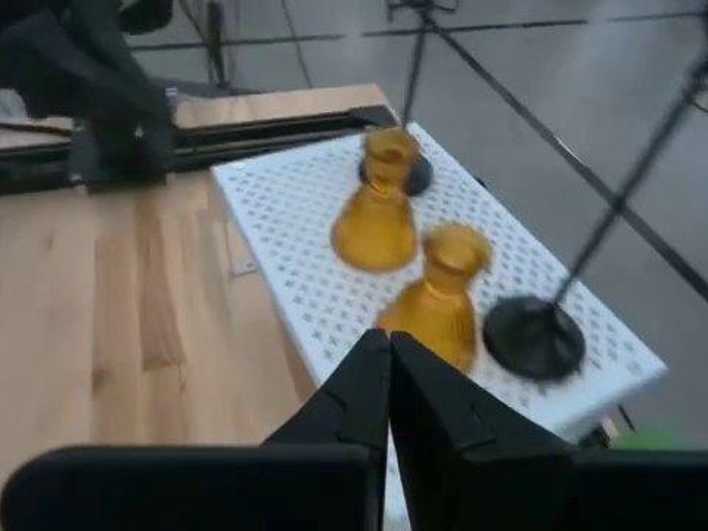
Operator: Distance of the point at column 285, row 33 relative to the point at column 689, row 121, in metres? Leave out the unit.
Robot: 2.393
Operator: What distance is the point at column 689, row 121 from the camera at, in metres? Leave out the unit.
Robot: 2.690
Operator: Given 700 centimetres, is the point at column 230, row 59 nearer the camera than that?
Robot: yes
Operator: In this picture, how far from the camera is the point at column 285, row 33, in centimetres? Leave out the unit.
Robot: 294.2
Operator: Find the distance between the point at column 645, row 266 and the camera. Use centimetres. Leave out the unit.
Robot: 187.2
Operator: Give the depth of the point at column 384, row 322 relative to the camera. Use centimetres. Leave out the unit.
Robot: 31.0
